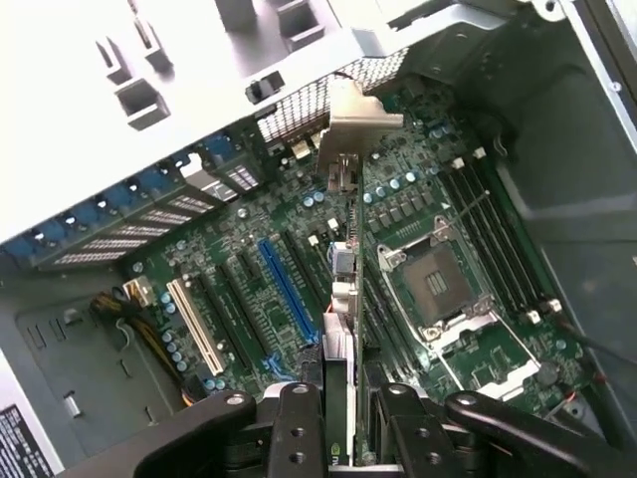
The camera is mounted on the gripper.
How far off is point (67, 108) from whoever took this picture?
349 millimeters from the camera.
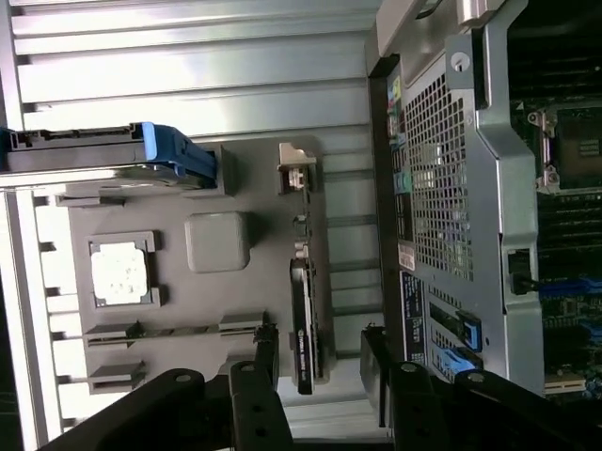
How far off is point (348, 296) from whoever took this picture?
326 millimeters from the camera.
